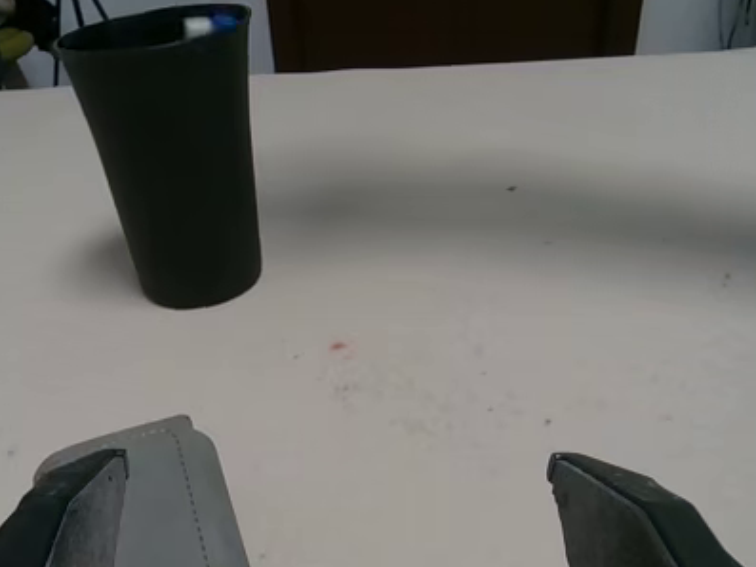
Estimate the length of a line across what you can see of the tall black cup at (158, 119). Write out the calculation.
Real span: about 13.2 cm
Edges: (153, 12), (167, 305)
Span in the image = sqrt((167 - 153)^2 + (305 - 12)^2) = 293 px
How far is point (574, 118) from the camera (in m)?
0.469
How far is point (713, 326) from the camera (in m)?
0.281
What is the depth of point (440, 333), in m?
0.303
